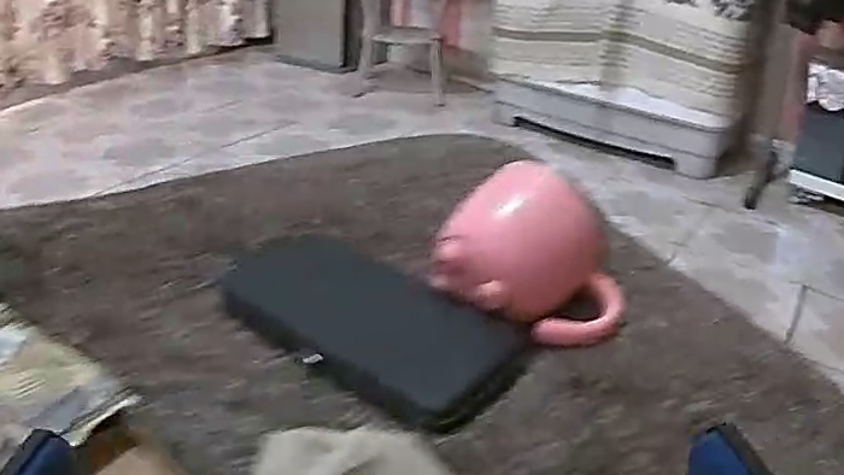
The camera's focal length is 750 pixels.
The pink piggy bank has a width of 0.100m.
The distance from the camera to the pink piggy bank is 0.362m.
